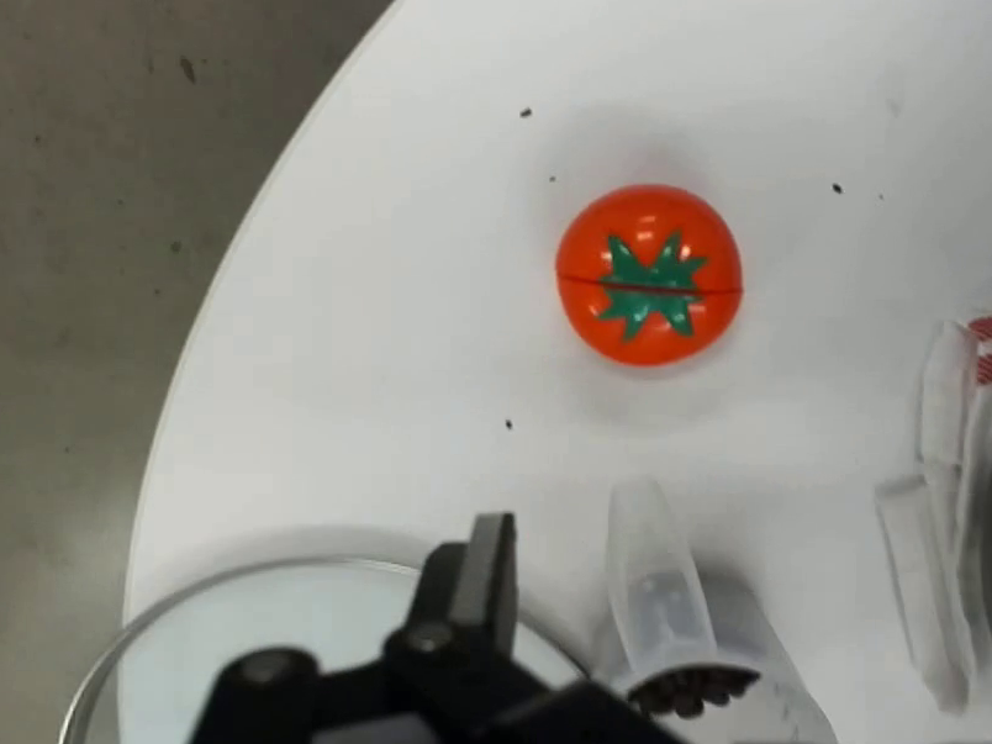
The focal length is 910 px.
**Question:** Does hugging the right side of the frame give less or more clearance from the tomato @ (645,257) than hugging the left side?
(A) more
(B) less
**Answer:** B

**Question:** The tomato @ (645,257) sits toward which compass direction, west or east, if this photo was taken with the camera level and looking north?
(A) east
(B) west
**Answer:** A

